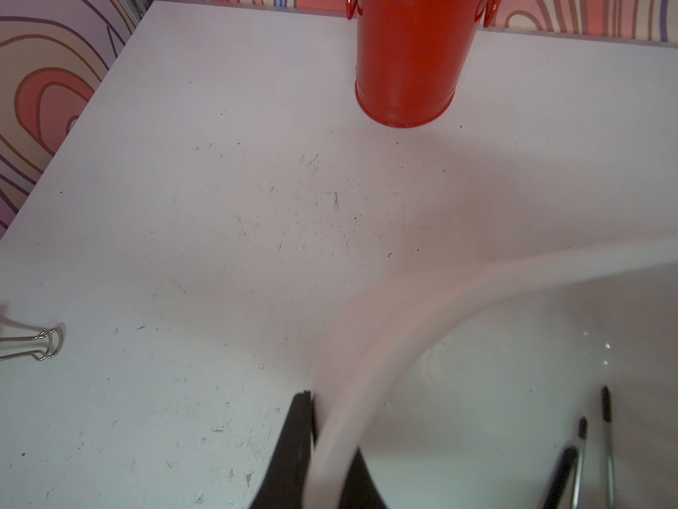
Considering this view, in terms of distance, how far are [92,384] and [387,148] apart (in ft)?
0.99

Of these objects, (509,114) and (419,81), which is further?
(509,114)

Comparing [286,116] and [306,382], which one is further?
[286,116]

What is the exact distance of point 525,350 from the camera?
0.20m

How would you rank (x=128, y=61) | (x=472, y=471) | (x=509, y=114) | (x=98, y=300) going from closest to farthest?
(x=472, y=471), (x=98, y=300), (x=509, y=114), (x=128, y=61)

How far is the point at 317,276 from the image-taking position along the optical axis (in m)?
0.22

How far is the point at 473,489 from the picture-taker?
0.17 metres

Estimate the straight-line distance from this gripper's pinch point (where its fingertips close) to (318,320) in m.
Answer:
0.12

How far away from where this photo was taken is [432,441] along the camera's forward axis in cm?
18.1

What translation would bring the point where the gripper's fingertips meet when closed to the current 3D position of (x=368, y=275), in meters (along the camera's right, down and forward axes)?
(0.030, -0.034, 0.127)

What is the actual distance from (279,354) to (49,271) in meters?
0.23

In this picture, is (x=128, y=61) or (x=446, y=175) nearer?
(x=446, y=175)

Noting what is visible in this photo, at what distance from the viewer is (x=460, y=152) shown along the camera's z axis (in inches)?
9.97

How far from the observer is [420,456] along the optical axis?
17.9 centimetres

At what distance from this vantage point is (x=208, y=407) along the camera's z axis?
19.6 centimetres

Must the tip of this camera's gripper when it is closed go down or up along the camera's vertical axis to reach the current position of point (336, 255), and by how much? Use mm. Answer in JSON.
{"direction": "up", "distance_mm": 49}

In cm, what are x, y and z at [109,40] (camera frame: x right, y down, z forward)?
(-31.4, -27.3, 35.5)

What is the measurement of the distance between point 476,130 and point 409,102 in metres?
0.07

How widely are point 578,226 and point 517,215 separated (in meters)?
0.04

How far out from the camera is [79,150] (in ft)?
0.90

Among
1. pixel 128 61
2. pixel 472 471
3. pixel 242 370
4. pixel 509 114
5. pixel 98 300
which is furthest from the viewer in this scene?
pixel 128 61

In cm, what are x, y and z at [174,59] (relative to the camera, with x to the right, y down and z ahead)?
(-19.1, -21.1, 30.9)

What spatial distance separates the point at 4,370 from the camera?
8.18 inches

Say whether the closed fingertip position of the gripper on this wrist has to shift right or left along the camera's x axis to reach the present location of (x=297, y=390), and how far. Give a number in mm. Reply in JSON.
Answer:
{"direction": "left", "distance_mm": 21}

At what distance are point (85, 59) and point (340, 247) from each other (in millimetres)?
412

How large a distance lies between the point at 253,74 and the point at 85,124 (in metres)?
0.19

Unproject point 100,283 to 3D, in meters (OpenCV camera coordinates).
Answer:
(-0.208, 0.024, 0.228)
